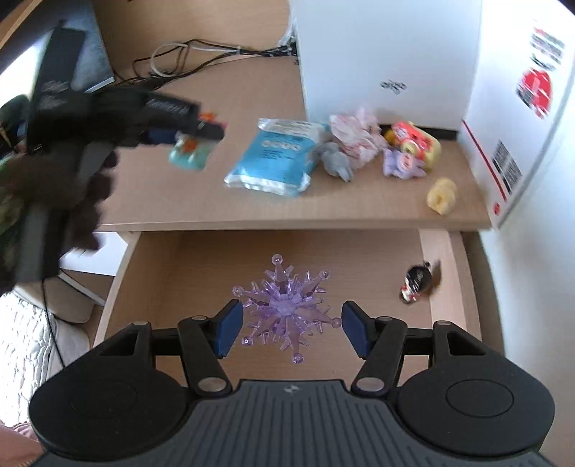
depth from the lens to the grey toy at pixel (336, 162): 293 mm
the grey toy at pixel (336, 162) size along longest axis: 52 mm
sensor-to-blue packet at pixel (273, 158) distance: 289 mm
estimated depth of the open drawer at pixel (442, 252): 288 mm
